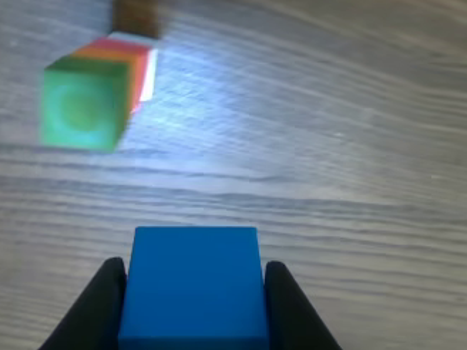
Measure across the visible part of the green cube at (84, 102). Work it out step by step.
Real size ~ 2.9 cm
Endpoints: (43, 99), (129, 107)
Apparent size = sqrt((129 - 43)**2 + (107 - 99)**2) = 86 px
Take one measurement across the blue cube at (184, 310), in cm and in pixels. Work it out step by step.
Real size ~ 2.4 cm
Endpoints: (123, 310), (265, 310)
Apparent size = 265 - 123 = 142 px
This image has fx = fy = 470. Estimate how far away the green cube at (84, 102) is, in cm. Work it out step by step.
Distance from the camera = focal length * real size / apparent size = 470 * 2.9 / 86 = 15.8 cm
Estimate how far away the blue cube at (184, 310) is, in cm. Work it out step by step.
Distance from the camera = focal length * real size / apparent size = 470 * 2.4 / 142 = 7.9 cm
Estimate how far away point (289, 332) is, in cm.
6.8
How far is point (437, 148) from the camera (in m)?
0.271
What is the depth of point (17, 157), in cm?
27.4
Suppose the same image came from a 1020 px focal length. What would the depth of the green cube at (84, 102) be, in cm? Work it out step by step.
Distance from the camera = focal length * real size / apparent size = 1020 * 2.9 / 86 = 34.4 cm
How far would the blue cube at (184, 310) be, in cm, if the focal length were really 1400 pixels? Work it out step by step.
Distance from the camera = focal length * real size / apparent size = 1400 * 2.4 / 142 = 23.7 cm
